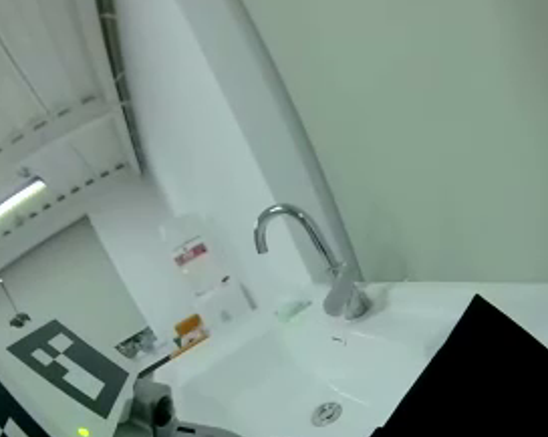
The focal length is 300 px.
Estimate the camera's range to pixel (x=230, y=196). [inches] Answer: Approx. 46.4 inches
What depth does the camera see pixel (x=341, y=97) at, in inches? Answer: Approx. 27.3 inches
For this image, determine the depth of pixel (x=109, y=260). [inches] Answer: Approx. 163.2 inches
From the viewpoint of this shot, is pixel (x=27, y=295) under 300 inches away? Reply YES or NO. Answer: YES
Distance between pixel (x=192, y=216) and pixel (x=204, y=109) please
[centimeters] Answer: Approx. 88.8 centimeters
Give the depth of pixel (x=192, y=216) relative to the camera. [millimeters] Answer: Approx. 1815 millimeters
